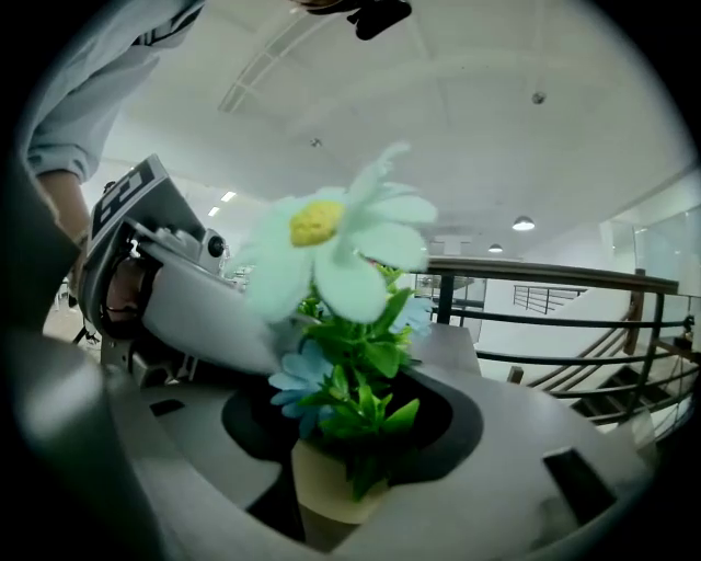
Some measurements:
Work out how far the spot at (290,182) is from the camera's viewpoint. Answer in a sentence.

That's 9.7 feet.

Work out how far the spot at (295,171) is from the camera's viewpoint. Answer in a sentence.

That's 9.5 feet.

Work out how far the spot at (500,243) is from the camera's viewpoint. Answer in a sentence.

That's 14.9 feet.

Work out how far the spot at (447,206) is from the camera's viewpoint. Answer in a sentence.

That's 14.3 feet.

Work out how far the spot at (379,140) is from the camera's viewpoint. Answer in a sentence.

That's 8.5 feet.

Work out how far the spot at (291,132) is from the camera's viewpoint. Answer in a sentence.

That's 7.8 feet.

